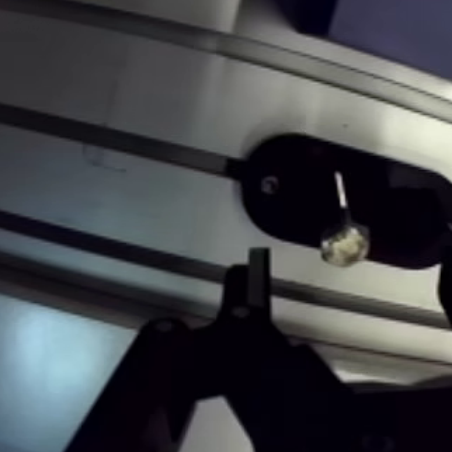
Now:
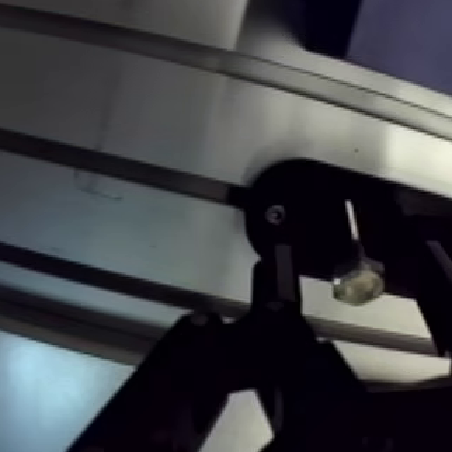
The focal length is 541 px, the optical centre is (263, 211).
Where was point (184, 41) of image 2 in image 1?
[184, 24]
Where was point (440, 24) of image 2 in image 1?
[413, 5]
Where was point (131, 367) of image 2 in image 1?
[132, 332]
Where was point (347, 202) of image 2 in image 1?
[336, 174]
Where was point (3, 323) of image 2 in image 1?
[13, 290]
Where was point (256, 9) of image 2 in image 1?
out of view
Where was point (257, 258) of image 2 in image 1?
[253, 228]
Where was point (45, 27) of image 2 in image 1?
[55, 12]
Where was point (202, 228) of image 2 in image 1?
[201, 198]
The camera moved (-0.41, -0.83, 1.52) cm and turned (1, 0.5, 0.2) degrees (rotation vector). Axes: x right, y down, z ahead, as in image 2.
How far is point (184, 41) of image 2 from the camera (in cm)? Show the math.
Match in image 1: (184, 24)
Lens distortion: too large to triangulate
Depth by eye ≈ 19.5 cm
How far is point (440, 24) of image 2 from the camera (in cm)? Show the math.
Match in image 1: (413, 5)
Lens distortion: too large to triangulate
Depth by eye ≈ 12.9 cm
